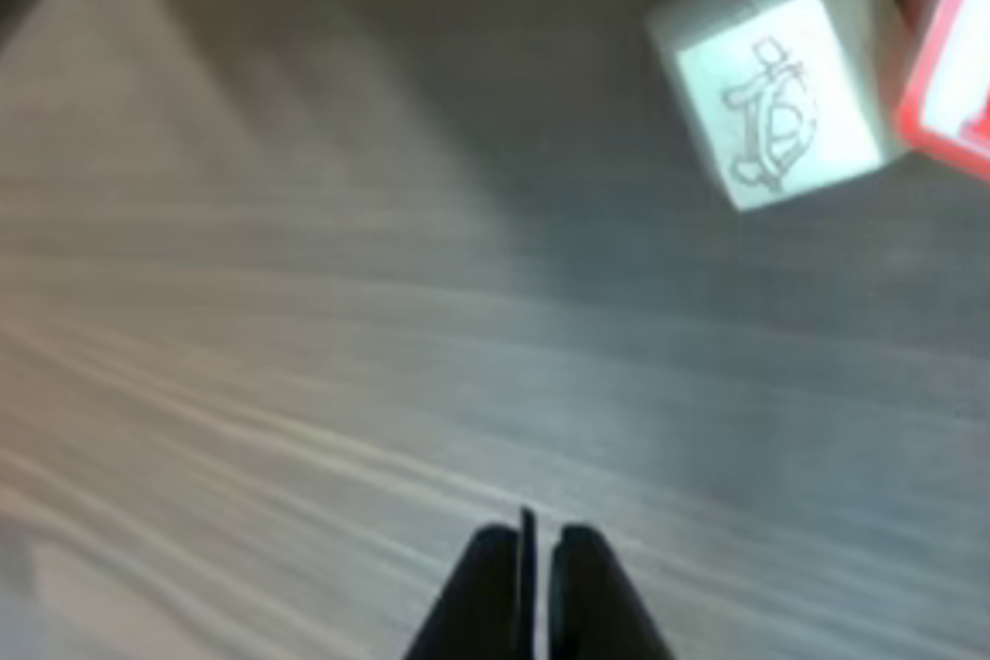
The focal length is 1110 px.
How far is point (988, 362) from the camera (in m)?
0.198
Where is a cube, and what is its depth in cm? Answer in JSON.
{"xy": [780, 39], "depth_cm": 17.6}
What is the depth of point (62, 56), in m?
0.369
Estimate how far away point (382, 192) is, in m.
0.286
